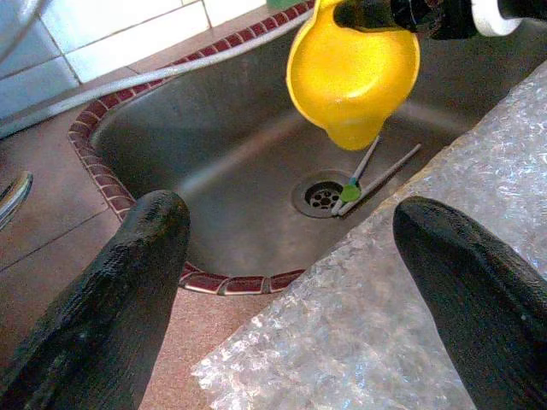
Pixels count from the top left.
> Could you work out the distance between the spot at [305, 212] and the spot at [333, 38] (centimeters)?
around 19.0 cm
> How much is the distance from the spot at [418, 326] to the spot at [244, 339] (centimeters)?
around 5.3 cm
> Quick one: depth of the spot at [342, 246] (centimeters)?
around 12.3 cm
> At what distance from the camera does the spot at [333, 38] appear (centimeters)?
around 30.1 cm
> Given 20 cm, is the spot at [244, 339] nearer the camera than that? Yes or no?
yes
